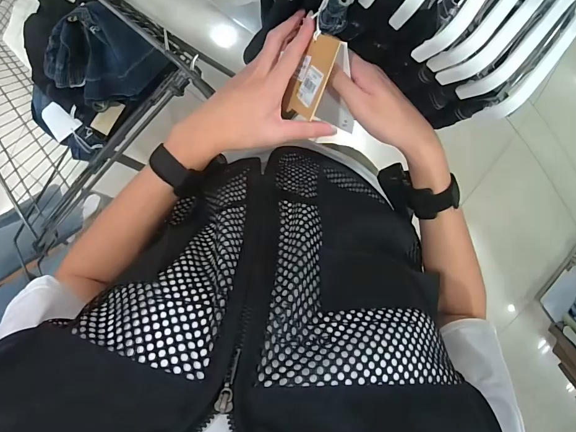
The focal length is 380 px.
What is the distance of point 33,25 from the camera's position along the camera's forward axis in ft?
2.592

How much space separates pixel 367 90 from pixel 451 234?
18.1 cm

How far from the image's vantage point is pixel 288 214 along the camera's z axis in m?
0.347

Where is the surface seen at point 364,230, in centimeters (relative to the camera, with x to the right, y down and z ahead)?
(7.5, 1.4, 36.5)

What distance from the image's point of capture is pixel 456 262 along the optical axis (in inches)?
16.02

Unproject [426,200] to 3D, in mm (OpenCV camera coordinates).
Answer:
(153, -13, 398)

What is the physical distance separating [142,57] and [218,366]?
609 mm

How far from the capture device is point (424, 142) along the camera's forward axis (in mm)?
371

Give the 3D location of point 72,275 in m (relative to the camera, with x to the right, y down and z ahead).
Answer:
(-0.235, 0.072, 0.372)

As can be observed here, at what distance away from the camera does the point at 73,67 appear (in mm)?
654

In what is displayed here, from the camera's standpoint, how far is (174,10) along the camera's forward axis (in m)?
1.219

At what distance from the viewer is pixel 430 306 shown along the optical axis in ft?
1.097

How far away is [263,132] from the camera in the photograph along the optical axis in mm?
391

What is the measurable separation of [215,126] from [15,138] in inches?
26.84

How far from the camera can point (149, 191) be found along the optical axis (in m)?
0.393
